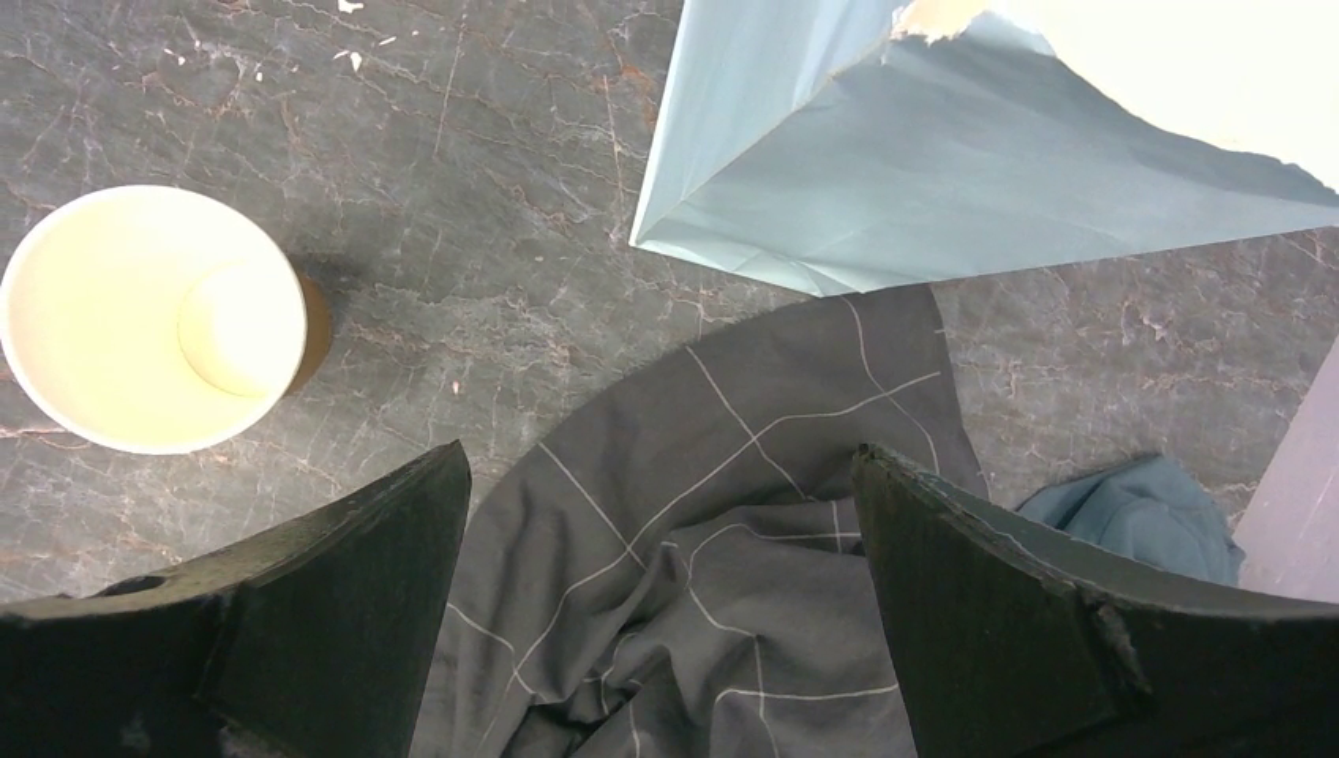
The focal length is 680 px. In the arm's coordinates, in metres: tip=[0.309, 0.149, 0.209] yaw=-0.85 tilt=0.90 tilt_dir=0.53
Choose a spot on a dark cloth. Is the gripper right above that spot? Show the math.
Dark cloth: pixel (662, 630)
Going straight down, the gripper lands at: (573, 410)
Gap right in the picture ≈ 0.035 m
Gap up in the picture ≈ -0.097 m
Picture right, in the arm's axes = (cos(yaw), sin(yaw)) = (cos(-0.85), sin(-0.85)) = (0.660, -0.751)
Picture up, in the arm's axes = (-sin(yaw), cos(yaw)) = (0.751, 0.660)
Move = gap right · picture right + gap up · picture up = 0.035 · (0.660, -0.751) + (-0.097) · (0.751, 0.660) = (-0.050, -0.090) m
Target = tip + move = (0.309, 0.149) + (-0.050, -0.090) = (0.259, 0.059) m
Length of the move = √((-0.050)² + (-0.090)²) = 0.103 m
Lined up (within 0.02 m)? 0.103 ≥ 0.02, so no
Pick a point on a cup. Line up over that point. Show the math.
Cup: pixel (155, 324)
Going straight down, the gripper lands at: (573, 410)
Gap right in the picture ≈ -0.175 m
Gap up in the picture ≈ 0.039 m
Picture right, in the arm's axes = (cos(yaw), sin(yaw)) = (cos(-0.85), sin(-0.85)) = (0.660, -0.751)
Picture up, in the arm's axes = (-sin(yaw), cos(yaw)) = (0.751, 0.660)
Move = gap right · picture right + gap up · picture up = -0.175 · (0.660, -0.751) + 0.039 · (0.751, 0.660) = (-0.086, 0.157) m
Target = tip + move = (0.309, 0.149) + (-0.086, 0.157) = (0.223, 0.306) m
Length of the move = √((-0.086)² + 0.157²) = 0.179 m
Lined up before the move (within 0.02 m)? 0.179 ≥ 0.02, so no
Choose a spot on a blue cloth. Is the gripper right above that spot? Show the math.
Blue cloth: pixel (1136, 509)
Going straight down, the gripper lands at: (573, 410)
Gap right in the picture ≈ 0.305 m
Gap up in the picture ≈ -0.058 m
Picture right, in the arm's axes = (cos(yaw), sin(yaw)) = (cos(-0.85), sin(-0.85)) = (0.660, -0.751)
Picture up, in the arm's axes = (-sin(yaw), cos(yaw)) = (0.751, 0.660)
Move = gap right · picture right + gap up · picture up = 0.305 · (0.660, -0.751) + (-0.058) · (0.751, 0.660) = (0.158, -0.267) m
Target = tip + move = (0.309, 0.149) + (0.158, -0.267) = (0.467, -0.118) m
Length of the move = √(0.158² + (-0.267)²) = 0.310 m
Lined up (within 0.02 m)? 0.310 ≥ 0.02, so no
